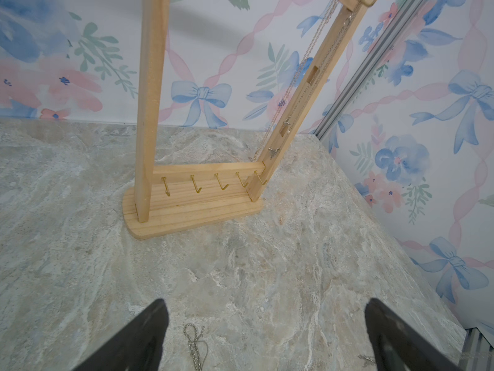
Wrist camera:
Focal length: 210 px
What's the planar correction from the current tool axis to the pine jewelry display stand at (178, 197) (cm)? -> It's 15.9 centimeters to the left and 9.2 centimeters down.
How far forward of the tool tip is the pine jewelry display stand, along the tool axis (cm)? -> Approximately 25.9 centimeters.
